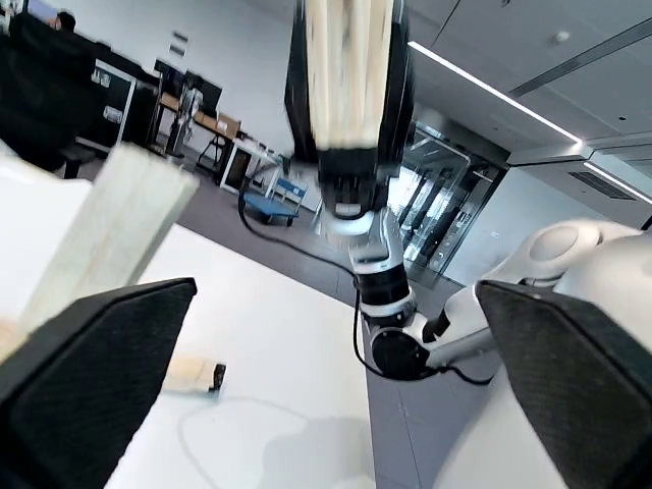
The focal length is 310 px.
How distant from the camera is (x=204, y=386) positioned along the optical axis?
1.161ft

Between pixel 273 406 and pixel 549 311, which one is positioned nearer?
pixel 549 311

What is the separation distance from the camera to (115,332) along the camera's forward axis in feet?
0.209

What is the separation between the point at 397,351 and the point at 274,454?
0.180m

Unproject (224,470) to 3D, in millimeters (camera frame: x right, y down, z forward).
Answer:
(-101, 190, 289)

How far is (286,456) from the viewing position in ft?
1.075

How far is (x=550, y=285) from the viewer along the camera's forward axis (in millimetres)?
294

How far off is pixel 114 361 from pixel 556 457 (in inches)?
3.74

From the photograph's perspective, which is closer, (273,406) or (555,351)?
(555,351)

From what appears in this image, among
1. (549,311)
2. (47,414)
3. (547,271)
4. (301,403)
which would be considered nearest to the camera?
(47,414)

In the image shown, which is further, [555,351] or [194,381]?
[194,381]

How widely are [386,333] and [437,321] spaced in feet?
0.213

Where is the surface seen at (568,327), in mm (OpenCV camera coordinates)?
(48, 12, 62)

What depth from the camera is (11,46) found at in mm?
1202

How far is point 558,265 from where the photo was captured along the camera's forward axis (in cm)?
29.5

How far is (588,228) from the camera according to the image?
0.302 meters

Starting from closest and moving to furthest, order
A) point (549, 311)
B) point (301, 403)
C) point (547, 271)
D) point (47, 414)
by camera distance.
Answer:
1. point (47, 414)
2. point (549, 311)
3. point (547, 271)
4. point (301, 403)

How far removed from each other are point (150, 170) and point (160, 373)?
19.0cm

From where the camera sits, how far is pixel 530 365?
73mm

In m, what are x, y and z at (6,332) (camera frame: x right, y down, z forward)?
(-0.299, 0.060, 0.278)

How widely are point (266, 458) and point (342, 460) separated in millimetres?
91

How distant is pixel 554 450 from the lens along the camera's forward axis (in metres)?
0.066
